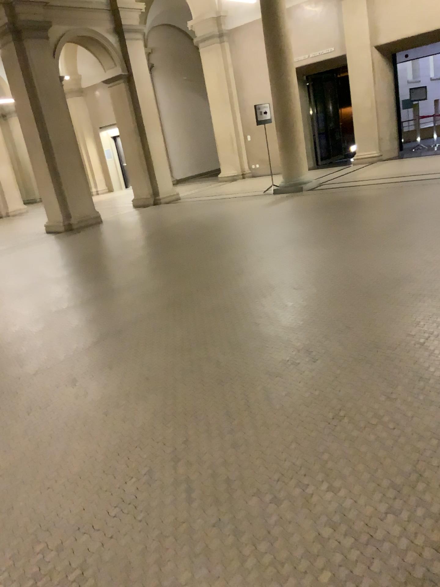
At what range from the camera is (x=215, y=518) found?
1.83 metres

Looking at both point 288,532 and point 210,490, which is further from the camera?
point 210,490

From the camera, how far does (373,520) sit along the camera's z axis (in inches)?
66.6

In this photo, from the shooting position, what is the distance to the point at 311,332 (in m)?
3.27

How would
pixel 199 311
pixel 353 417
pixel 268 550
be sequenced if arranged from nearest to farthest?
1. pixel 268 550
2. pixel 353 417
3. pixel 199 311

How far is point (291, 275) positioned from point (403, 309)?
138cm

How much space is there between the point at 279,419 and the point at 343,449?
1.25 feet

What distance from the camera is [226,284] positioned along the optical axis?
4.63 m

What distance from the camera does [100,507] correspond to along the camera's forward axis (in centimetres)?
201

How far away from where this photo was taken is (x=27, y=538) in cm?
191

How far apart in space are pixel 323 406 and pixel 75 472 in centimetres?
122

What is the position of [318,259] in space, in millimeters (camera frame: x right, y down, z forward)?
(995, -279, 4887)

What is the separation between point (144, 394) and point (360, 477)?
1379 mm

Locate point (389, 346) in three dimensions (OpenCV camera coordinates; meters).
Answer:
(1.00, 0.35, 2.87)

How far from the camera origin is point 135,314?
4.30 metres

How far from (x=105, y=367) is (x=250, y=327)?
41.2 inches

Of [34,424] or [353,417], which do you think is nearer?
[353,417]

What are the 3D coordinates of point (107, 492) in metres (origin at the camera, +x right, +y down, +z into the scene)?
(-0.47, 0.88, 2.08)

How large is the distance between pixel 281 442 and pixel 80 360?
188 cm

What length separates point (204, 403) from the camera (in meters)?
2.64

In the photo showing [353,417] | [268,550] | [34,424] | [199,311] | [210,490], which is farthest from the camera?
[199,311]

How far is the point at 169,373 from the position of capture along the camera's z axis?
10.0 feet

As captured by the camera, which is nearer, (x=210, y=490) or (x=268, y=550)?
(x=268, y=550)
